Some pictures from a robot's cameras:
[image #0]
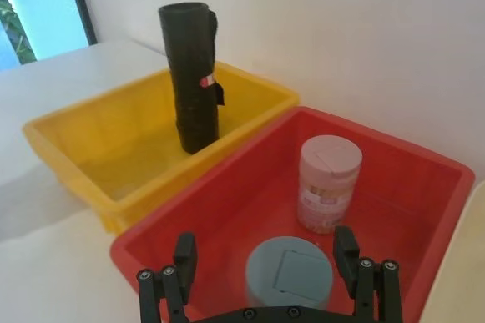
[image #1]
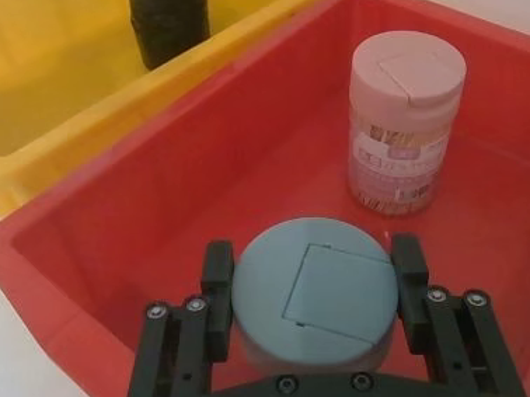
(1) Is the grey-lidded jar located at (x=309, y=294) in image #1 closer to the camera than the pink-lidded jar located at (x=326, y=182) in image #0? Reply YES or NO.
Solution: YES
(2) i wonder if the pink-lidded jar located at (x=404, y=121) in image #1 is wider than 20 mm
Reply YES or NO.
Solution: YES
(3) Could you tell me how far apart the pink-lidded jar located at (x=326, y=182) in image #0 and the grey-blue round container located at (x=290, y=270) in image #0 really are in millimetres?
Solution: about 96 mm
